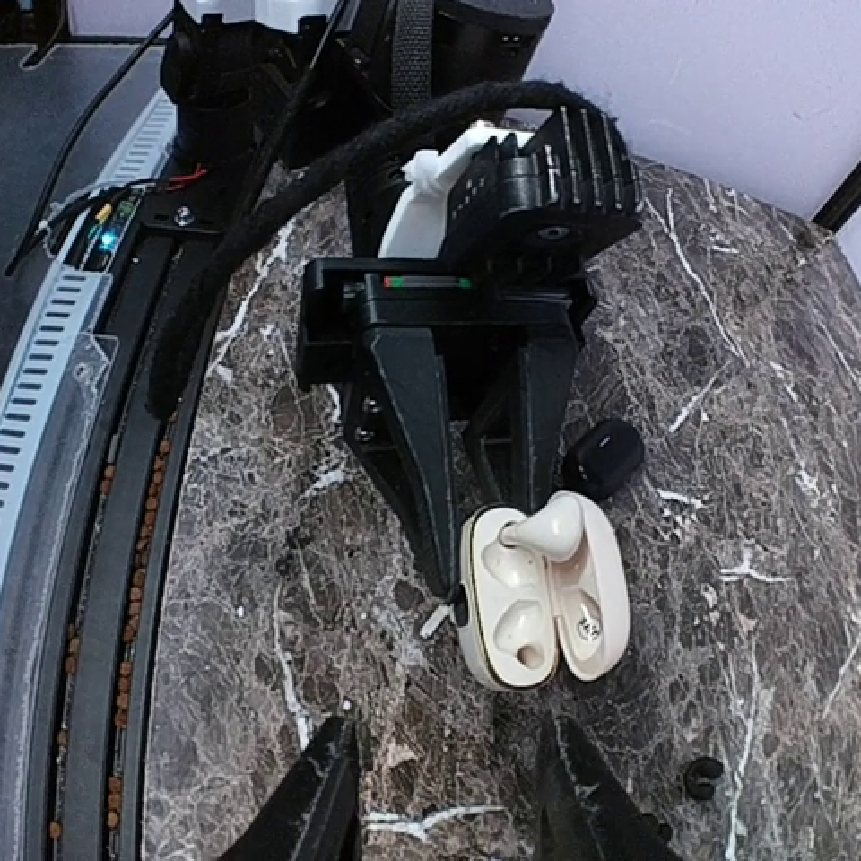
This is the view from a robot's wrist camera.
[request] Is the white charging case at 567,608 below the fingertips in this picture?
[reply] No.
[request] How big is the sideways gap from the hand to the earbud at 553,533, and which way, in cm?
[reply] Right: 2.7cm.
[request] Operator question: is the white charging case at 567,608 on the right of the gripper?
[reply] Yes.
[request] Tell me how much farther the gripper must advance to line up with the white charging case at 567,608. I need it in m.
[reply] Approximately 0.064m.
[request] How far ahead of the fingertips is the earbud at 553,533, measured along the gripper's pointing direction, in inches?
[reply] Approximately 2.6in.
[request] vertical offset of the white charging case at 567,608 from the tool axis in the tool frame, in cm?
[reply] Down: 2.7cm.
